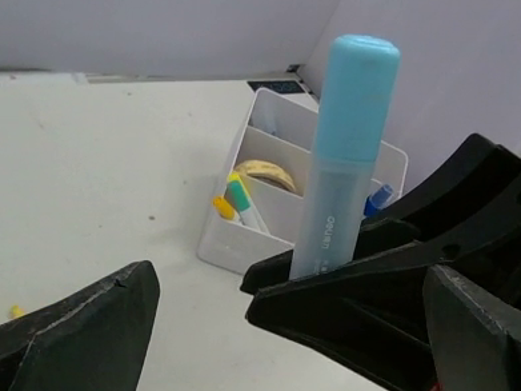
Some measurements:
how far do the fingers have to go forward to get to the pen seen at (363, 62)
6.1 cm

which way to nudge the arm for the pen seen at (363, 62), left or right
Right

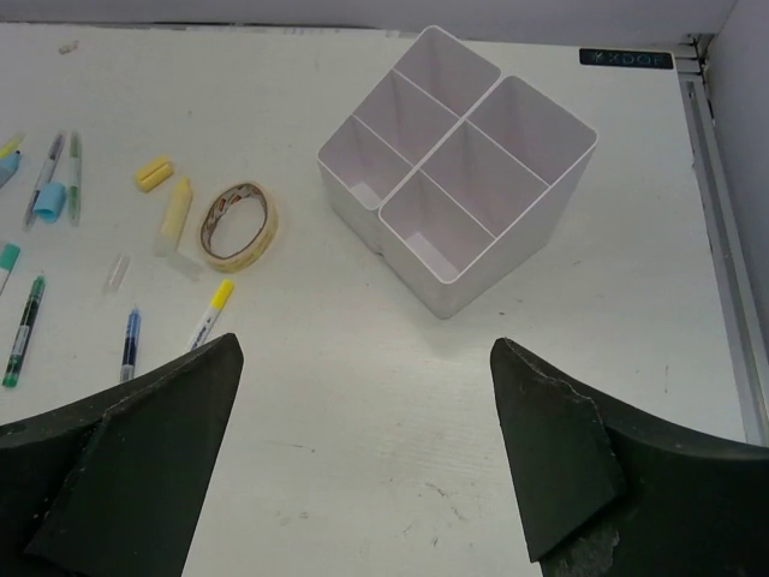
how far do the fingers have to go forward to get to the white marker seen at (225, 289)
20.7 cm

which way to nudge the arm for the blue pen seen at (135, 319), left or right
Left

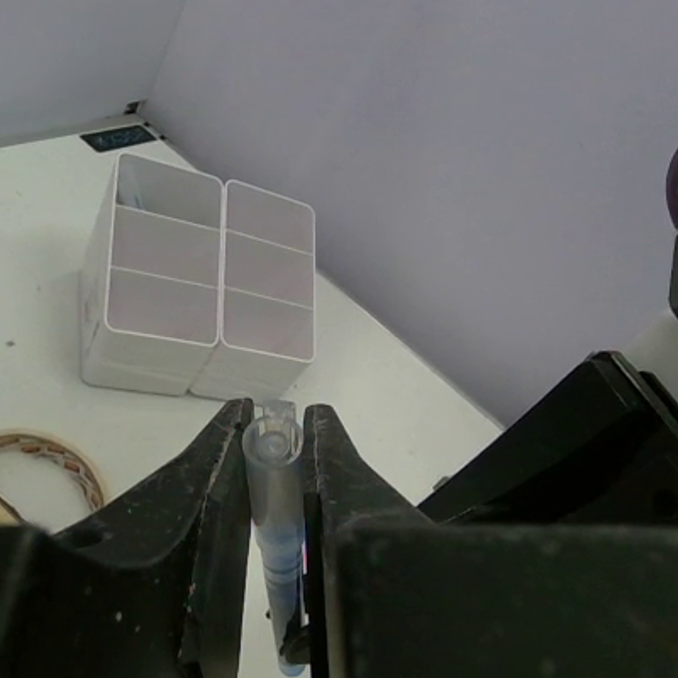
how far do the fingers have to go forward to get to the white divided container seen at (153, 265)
32.7 cm

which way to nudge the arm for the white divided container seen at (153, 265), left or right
Left

